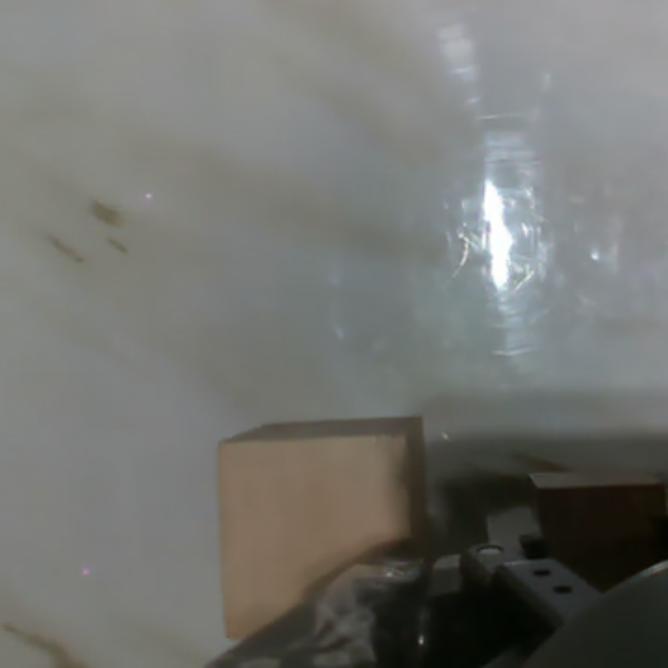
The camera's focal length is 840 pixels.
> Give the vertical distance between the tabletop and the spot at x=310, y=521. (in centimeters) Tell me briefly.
Relative to the tabletop, the height of the spot at x=310, y=521 is 4.7 cm.
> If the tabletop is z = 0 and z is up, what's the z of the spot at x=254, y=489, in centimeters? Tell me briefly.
Relative to the tabletop, the height of the spot at x=254, y=489 is 4.6 cm.
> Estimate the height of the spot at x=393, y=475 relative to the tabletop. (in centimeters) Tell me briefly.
Measured up from the tabletop, the spot at x=393, y=475 is at 4.7 cm.
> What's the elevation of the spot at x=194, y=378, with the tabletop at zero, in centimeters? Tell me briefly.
Relative to the tabletop, the height of the spot at x=194, y=378 is 0.0 cm.
